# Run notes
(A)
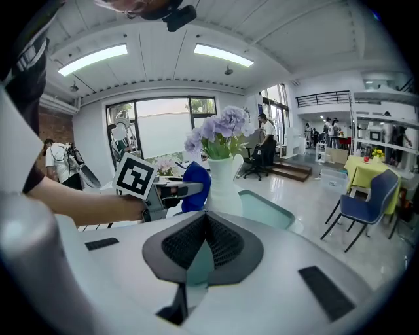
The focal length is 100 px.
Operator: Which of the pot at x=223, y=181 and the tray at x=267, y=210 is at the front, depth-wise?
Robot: The pot.
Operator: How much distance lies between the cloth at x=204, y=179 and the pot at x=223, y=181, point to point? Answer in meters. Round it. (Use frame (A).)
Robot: 0.05 m.
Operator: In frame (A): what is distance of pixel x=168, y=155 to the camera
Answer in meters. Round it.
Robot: 3.00 m.
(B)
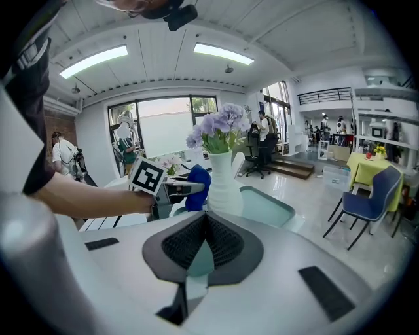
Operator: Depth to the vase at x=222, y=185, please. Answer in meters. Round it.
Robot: 0.25 m.
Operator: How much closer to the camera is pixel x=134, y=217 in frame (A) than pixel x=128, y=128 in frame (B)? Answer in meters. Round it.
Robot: 0.14 m.
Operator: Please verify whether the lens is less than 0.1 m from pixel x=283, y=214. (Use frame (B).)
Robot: No.
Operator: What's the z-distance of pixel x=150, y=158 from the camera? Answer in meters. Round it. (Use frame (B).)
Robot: 2.83 m.
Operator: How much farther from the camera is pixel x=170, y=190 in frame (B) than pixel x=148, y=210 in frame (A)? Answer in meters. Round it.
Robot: 0.06 m.
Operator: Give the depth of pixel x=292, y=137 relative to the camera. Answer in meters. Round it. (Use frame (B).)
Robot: 2.60 m.
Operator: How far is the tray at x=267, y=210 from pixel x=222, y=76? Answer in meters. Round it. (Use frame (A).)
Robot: 3.44 m.
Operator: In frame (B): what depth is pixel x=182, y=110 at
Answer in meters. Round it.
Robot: 2.90 m.
